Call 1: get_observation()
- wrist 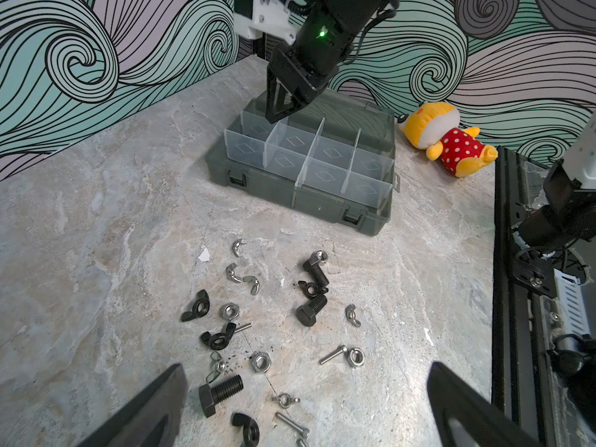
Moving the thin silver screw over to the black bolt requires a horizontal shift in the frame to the left.
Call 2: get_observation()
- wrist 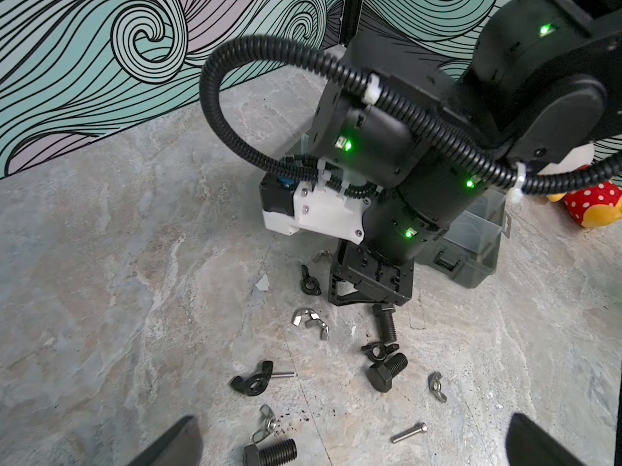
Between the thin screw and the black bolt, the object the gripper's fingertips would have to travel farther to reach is the thin screw.
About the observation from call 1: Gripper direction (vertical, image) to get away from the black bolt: up.
